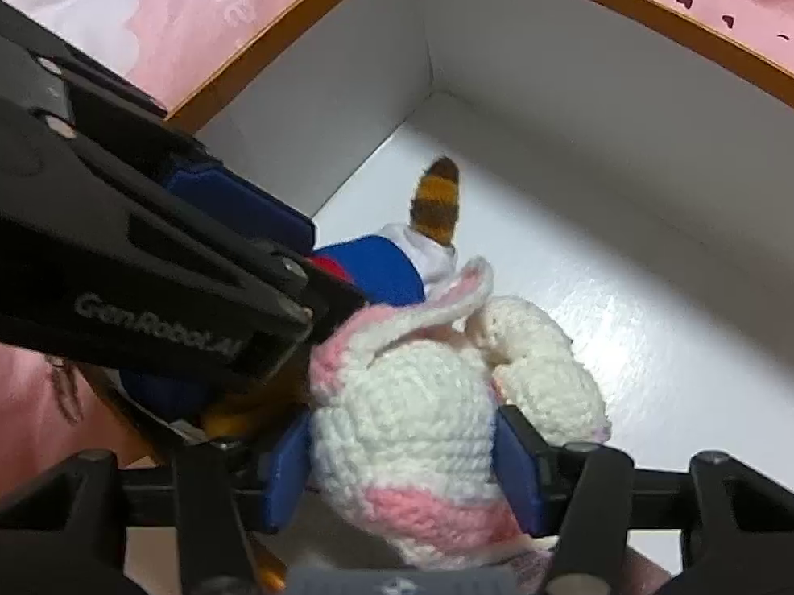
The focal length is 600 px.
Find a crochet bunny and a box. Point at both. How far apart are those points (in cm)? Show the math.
Crochet bunny: at (402, 392), depth ≈ 13.3 cm
Box: at (768, 287), depth ≈ 25.4 cm
Offset across the image ≈ 17.8 cm
Depth offset = 25.4 - 13.3 = 12.1 cm
Total distance = sqrt(offset across the image^2 + depth offset^2) = sqrt(17.8^2 + 12.1^2) = 21.5 cm
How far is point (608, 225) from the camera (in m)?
0.281
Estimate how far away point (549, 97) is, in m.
0.271
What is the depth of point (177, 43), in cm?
26.8
